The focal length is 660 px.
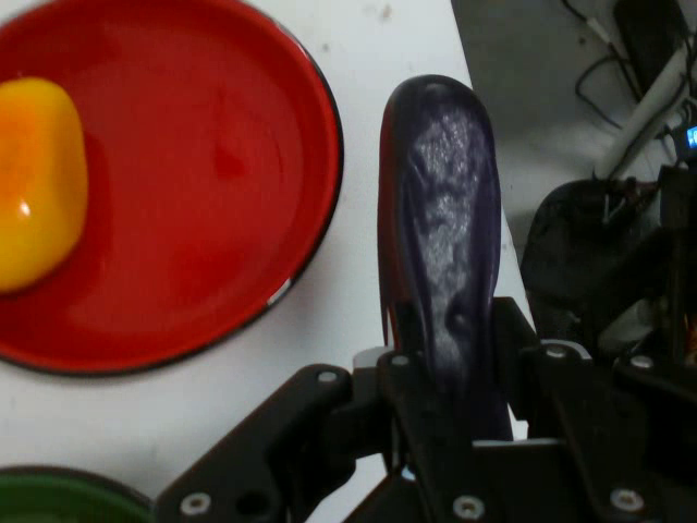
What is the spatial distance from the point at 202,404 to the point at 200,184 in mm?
129

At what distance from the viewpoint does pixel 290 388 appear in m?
0.143

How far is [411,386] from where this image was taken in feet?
0.433

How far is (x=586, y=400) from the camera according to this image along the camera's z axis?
125mm

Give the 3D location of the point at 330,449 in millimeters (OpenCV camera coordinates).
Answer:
(-4, 40, 141)

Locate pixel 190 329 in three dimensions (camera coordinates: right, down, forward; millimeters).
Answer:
(-87, 38, 361)

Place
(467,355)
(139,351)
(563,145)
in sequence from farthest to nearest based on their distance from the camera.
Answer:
(563,145) > (139,351) > (467,355)

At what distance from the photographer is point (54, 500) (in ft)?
1.029

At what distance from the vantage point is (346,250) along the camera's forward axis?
15.12 inches

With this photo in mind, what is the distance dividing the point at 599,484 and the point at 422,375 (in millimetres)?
44

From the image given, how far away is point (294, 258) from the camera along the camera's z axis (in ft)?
1.202

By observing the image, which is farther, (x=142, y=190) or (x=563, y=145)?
(x=563, y=145)

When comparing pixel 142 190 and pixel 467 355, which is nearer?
pixel 467 355

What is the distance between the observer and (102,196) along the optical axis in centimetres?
38.9

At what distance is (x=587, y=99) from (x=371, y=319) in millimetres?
952

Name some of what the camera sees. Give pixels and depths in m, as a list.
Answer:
- yellow-orange fruit (34, 184): 0.351 m
- dark purple eggplant (442, 239): 0.188 m
- red plate (206, 184): 0.392 m
- white worktop (359, 67): 0.410 m

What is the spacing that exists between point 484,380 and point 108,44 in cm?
33.2

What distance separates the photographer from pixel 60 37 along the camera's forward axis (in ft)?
1.301
